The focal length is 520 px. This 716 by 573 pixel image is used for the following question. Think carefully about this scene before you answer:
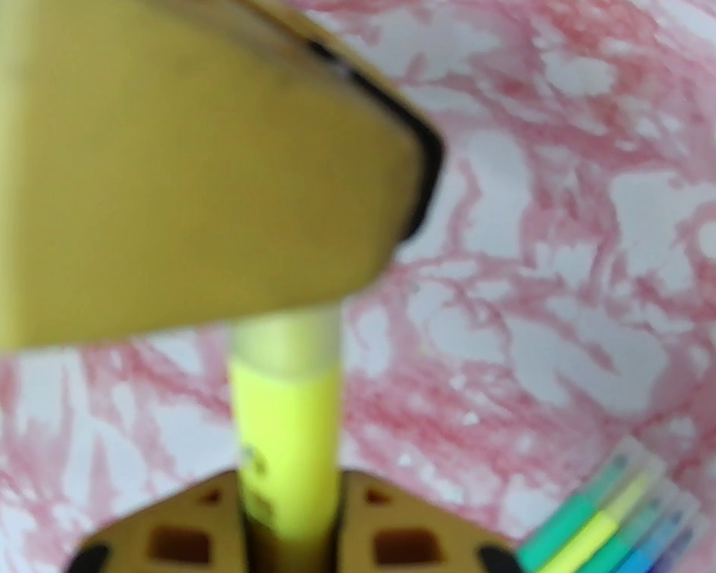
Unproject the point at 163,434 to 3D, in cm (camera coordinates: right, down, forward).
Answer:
(-10.9, 8.7, 27.0)

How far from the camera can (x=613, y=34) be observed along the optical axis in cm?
28.1

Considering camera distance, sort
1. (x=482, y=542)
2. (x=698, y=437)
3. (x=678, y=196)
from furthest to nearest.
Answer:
1. (x=678, y=196)
2. (x=698, y=437)
3. (x=482, y=542)

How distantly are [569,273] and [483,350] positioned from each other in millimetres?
59

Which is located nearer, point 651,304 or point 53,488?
point 651,304

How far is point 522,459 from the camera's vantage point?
8.69 inches

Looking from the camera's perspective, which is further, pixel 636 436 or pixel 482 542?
pixel 636 436

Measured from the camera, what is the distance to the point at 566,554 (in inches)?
7.44

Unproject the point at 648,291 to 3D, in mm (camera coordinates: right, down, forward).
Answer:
(150, 5, 229)

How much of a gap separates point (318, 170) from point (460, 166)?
25.2 centimetres

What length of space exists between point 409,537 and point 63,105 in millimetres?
72

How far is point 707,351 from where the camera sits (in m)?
0.209

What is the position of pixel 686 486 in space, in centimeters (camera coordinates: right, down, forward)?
(16.4, 10.0, 19.2)

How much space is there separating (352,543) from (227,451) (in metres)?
0.209

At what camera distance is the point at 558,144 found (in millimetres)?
267

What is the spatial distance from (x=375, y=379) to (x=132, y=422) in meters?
0.148

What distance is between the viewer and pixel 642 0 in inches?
11.16

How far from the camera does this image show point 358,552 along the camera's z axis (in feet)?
0.211

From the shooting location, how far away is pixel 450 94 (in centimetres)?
29.6

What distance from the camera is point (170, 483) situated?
0.259 metres

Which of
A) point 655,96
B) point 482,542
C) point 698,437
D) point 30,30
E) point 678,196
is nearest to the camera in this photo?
point 30,30

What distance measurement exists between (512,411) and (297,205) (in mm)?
215

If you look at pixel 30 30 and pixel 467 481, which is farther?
pixel 467 481
